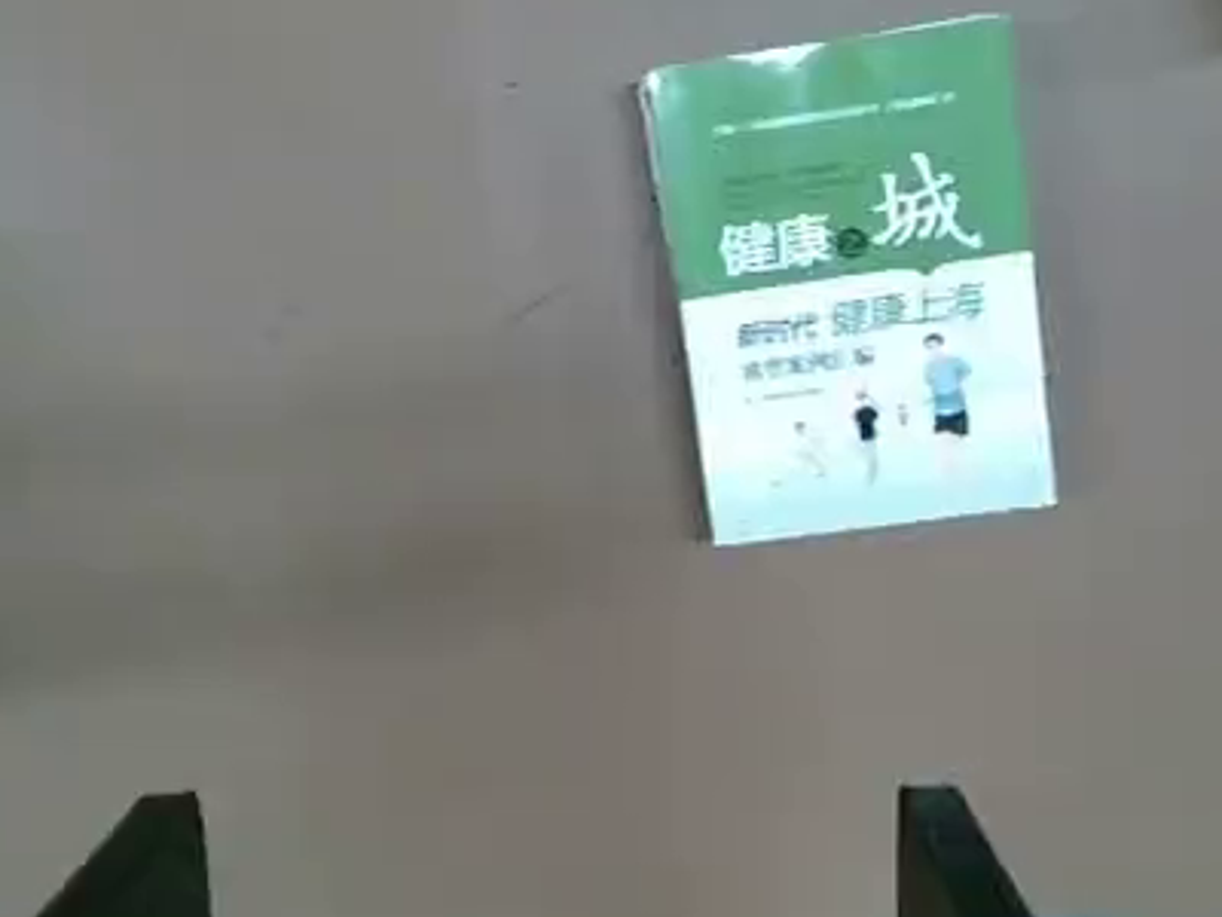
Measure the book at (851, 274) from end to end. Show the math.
Actual size ≈ 23.8 cm
Edge pixels: (823, 44), (882, 523)
Size in pixels = √((882 − 823)² + (523 − 44)²) = 483 px
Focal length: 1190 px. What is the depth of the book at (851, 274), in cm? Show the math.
Distance from the camera = focal length × actual size ÷ size in pixels = 1190 × 23.8 ÷ 483 = 58.6 cm
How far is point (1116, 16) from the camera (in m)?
0.599
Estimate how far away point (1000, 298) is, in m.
0.581
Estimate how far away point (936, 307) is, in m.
0.581
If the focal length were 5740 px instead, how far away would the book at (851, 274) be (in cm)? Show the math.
Distance from the camera = focal length × actual size ÷ size in pixels = 5740 × 23.8 ÷ 483 = 282.8 cm
